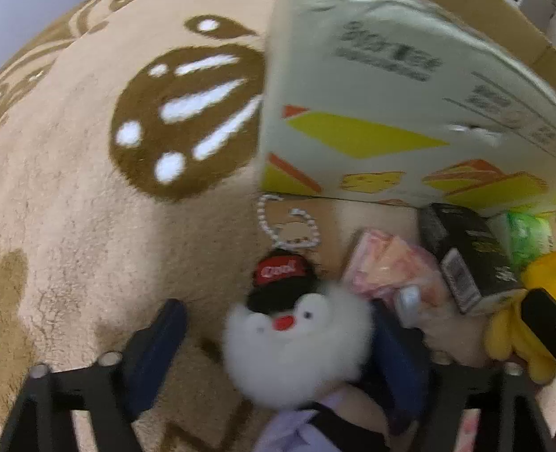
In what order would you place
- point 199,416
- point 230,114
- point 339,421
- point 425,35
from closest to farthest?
point 425,35 < point 339,421 < point 199,416 < point 230,114

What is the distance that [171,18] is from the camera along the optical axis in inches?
6.91

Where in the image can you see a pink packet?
[390, 268]

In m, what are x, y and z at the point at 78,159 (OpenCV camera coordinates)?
(-0.119, -0.040, 0.130)

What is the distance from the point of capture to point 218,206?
13.5cm

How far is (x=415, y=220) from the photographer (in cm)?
15.0

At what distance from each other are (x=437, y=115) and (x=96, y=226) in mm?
156

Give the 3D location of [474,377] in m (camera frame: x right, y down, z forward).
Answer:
(0.057, 0.043, 0.055)

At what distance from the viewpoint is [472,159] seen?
3.46 inches

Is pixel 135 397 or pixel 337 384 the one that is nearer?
pixel 135 397

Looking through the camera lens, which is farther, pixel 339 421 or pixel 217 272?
pixel 217 272

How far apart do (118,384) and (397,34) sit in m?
0.113

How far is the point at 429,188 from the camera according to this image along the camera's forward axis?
120 millimetres

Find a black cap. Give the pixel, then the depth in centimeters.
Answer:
(283,293), 9.6 centimeters

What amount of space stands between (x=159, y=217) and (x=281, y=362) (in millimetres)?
90

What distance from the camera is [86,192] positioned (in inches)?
4.92

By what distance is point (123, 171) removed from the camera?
131mm

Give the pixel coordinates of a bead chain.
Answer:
(314, 233)

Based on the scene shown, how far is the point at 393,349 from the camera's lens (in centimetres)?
7.9

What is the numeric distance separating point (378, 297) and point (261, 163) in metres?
0.078
